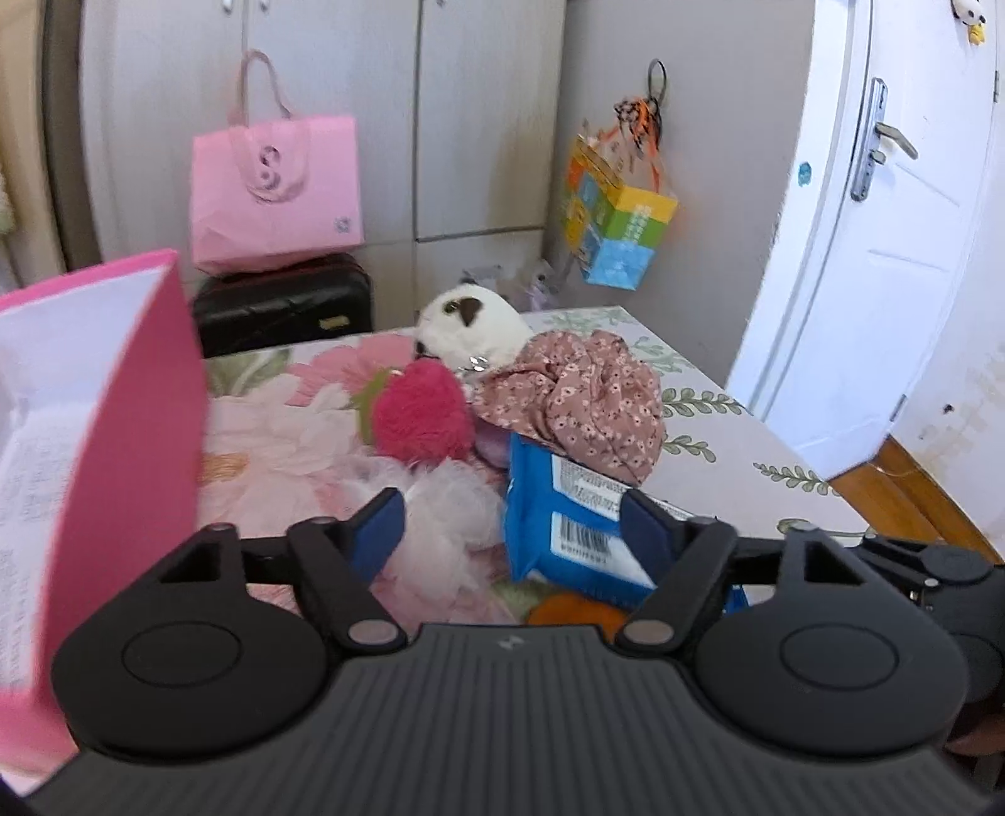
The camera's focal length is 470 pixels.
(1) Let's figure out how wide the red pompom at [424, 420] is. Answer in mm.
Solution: 48 millimetres
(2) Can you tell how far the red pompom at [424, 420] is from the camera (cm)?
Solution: 22.5 centimetres
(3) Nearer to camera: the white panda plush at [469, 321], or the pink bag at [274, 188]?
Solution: the white panda plush
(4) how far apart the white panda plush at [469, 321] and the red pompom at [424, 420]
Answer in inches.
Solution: 3.3 inches
